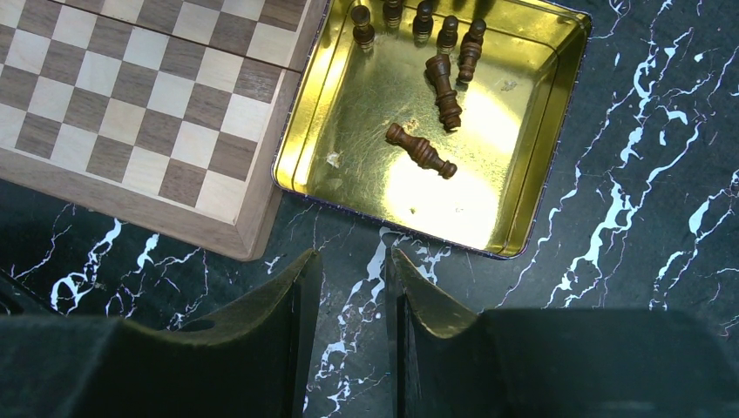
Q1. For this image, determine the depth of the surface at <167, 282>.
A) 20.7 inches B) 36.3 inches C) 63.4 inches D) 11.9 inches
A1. D)

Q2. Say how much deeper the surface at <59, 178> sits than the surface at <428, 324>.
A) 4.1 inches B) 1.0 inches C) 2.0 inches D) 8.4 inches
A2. D)

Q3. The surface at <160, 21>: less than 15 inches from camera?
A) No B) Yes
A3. B)

